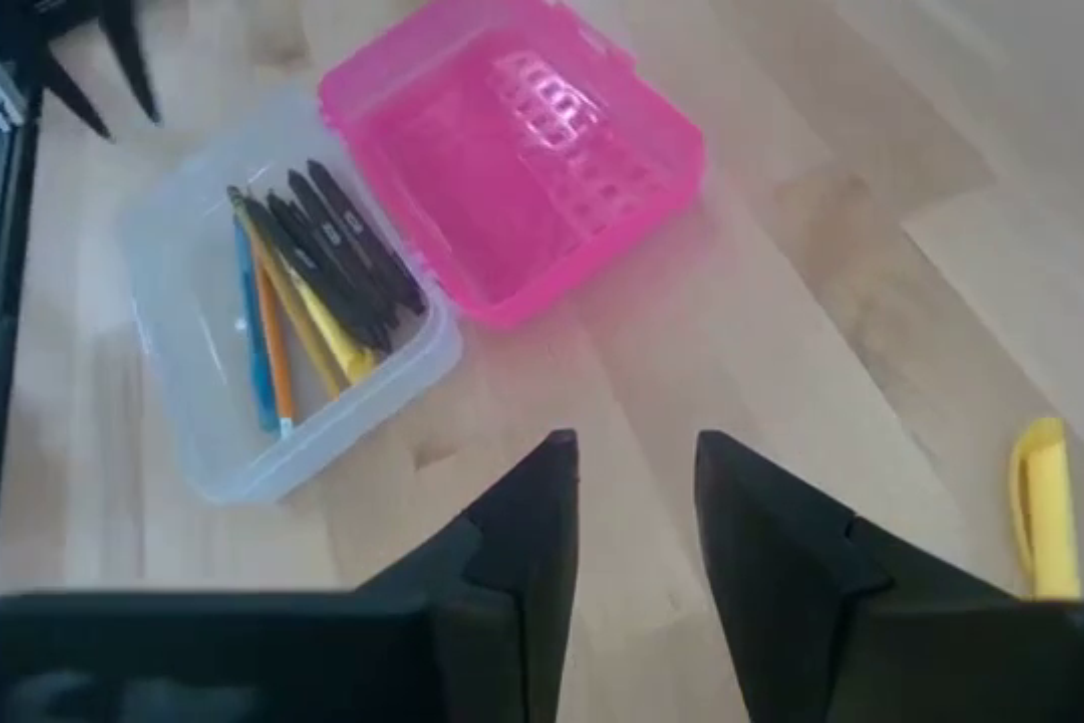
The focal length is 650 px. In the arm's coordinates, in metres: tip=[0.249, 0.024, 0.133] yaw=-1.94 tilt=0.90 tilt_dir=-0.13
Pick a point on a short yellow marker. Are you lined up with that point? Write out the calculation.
Short yellow marker: pixel (1040, 505)
Going straight down, the gripper lands at: (727, 602)
Gap right in the picture ≈ 0.103 m
Gap up in the picture ≈ 0.023 m
Picture right, in the arm's axes = (cos(yaw), sin(yaw)) = (cos(-1.94), sin(-1.94)) = (-0.361, -0.933)
Picture up, in the arm's axes = (-sin(yaw), cos(yaw)) = (0.933, -0.361)
Move = gap right × picture right + gap up × picture up = 0.103 × (-0.361, -0.933) + 0.023 × (0.933, -0.361) = (-0.016, -0.104) m
Target = tip + move = (0.249, 0.024) + (-0.016, -0.104) = (0.233, -0.080) m
Length of the move = √((-0.016)² + (-0.104)²) = 0.105 m
Lined up (within 0.02 m)? 0.105 ≥ 0.02, so no
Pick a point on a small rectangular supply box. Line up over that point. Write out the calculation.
Small rectangular supply box: pixel (290, 350)
Going straight down, the gripper lands at: (727, 602)
Gap right in the picture ≈ -0.206 m
Gap up in the picture ≈ 0.130 m
Picture right, in the arm's axes = (cos(yaw), sin(yaw)) = (cos(-1.94), sin(-1.94)) = (-0.361, -0.933)
Picture up, in the arm's axes = (-sin(yaw), cos(yaw)) = (0.933, -0.361)
Move = gap right × picture right + gap up × picture up = -0.206 × (-0.361, -0.933) + 0.130 × (0.933, -0.361) = (0.196, 0.145) m
Target = tip + move = (0.249, 0.024) + (0.196, 0.145) = (0.445, 0.169) m
Length of the move = √(0.196² + 0.145²) = 0.244 m
Lined up before moving (within 0.02 m)? 0.244 ≥ 0.02, so no
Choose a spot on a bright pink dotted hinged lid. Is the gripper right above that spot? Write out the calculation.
Bright pink dotted hinged lid: pixel (522, 149)
Going straight down, the gripper lands at: (727, 602)
Gap right in the picture ≈ -0.081 m
Gap up in the picture ≈ 0.231 m
Picture right, in the arm's axes = (cos(yaw), sin(yaw)) = (cos(-1.94), sin(-1.94)) = (-0.361, -0.933)
Picture up, in the arm's axes = (-sin(yaw), cos(yaw)) = (0.933, -0.361)
Move = gap right × picture right + gap up × picture up = -0.081 × (-0.361, -0.933) + 0.231 × (0.933, -0.361) = (0.245, -0.008) m
Target = tip + move = (0.249, 0.024) + (0.245, -0.008) = (0.494, 0.016) m
Length of the move = √(0.245² + (-0.008)²) = 0.245 m
Lined up (within 0.02 m)? 0.245 ≥ 0.02, so no
